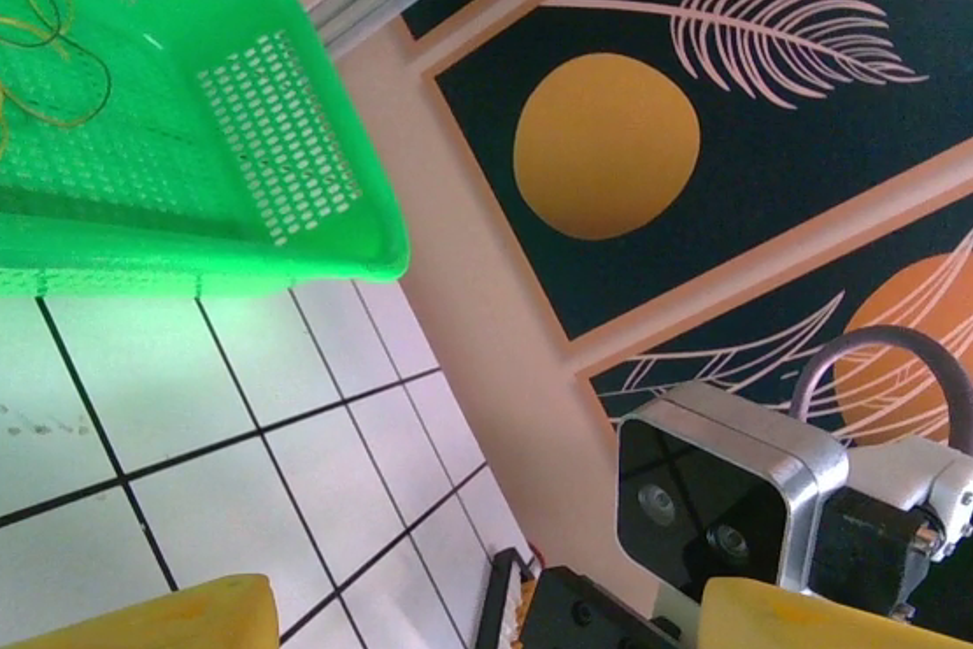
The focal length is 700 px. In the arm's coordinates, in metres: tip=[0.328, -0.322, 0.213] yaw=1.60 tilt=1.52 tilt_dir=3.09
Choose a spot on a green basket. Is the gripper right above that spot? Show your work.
Green basket: pixel (227, 174)
Going straight down, the gripper lands: below the image
Offset right in the image ≈ -0.041 m
Offset up in the image ≈ 0.399 m
Image right, in the arm's axes = (cos(yaw), sin(yaw)) = (cos(1.60), sin(1.60)) = (-0.029, 1.000)
Image up, in the arm's axes = (-sin(yaw), cos(yaw)) = (-1.000, -0.029)
Move = offset right · image right + offset up · image up = -0.041 · (-0.029, 1.000) + 0.399 · (-1.000, -0.029) = (-0.398, -0.053) m
Goal = tip + move = (0.328, -0.322) + (-0.398, -0.053) = (-0.070, -0.375) m
Length of the move = √((-0.398)² + (-0.053)²) = 0.402 m
Lined up (within 0.02 m)? 0.402 ≥ 0.02, so no
